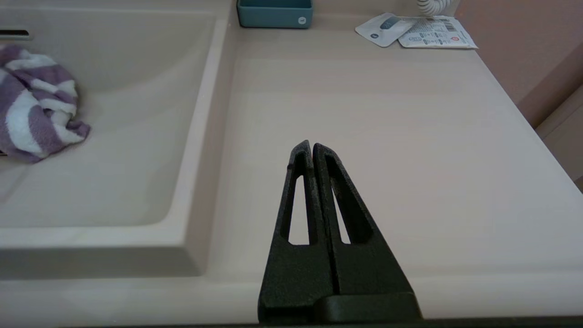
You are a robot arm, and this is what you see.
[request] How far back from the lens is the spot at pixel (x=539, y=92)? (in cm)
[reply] 66.7 cm
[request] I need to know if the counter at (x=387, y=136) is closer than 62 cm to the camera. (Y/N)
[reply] Y
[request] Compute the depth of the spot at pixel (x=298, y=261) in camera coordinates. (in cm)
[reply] 7.5 cm
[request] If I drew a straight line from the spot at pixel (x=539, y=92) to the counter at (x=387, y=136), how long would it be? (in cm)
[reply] 58.7 cm
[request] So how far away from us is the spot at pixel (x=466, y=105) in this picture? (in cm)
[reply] 37.3 cm
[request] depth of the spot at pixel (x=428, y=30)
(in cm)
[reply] 46.3 cm
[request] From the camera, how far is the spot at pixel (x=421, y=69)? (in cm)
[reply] 41.4 cm
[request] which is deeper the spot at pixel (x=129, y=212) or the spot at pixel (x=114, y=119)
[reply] The spot at pixel (x=114, y=119)
